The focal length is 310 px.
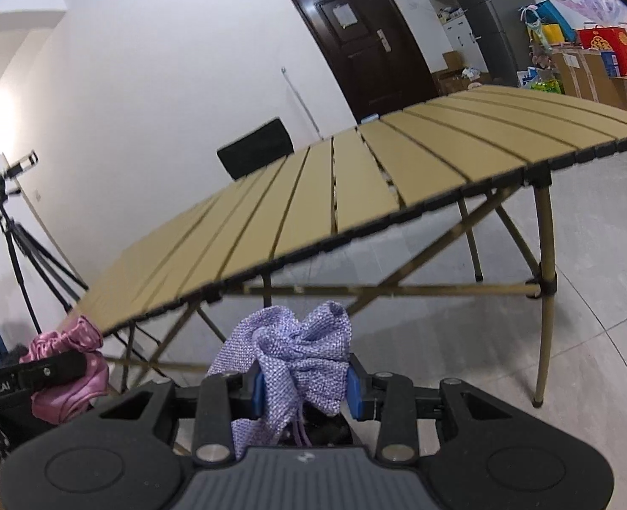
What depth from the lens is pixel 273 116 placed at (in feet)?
5.775

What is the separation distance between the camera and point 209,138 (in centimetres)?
183.7

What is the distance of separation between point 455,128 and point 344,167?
0.162 metres

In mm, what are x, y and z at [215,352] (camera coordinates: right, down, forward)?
(-364, 355, 1086)

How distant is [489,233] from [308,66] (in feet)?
4.471

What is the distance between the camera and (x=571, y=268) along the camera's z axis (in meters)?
0.640

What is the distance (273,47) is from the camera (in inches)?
60.96

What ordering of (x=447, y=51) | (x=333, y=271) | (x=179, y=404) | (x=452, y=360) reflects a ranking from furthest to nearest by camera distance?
1. (x=447, y=51)
2. (x=333, y=271)
3. (x=452, y=360)
4. (x=179, y=404)

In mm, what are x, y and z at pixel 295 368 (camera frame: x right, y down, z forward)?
(-7, 44, 118)

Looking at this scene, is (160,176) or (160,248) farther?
(160,176)

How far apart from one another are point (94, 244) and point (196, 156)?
1.327 metres

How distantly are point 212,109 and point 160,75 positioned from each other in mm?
457

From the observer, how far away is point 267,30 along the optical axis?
1496 mm

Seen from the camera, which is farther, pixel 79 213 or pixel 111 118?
pixel 79 213

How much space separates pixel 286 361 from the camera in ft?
0.395

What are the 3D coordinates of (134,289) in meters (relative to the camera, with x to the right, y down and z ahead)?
(-0.269, 0.047, 0.417)

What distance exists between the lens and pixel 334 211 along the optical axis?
29.0 centimetres

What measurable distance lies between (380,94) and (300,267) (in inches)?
126.55

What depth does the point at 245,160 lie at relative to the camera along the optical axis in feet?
4.719

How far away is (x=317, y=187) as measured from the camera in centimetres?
38.5

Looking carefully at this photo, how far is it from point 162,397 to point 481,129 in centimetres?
39.5

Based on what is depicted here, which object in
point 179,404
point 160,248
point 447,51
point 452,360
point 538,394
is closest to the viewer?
point 179,404

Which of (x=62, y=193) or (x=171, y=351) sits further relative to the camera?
(x=62, y=193)
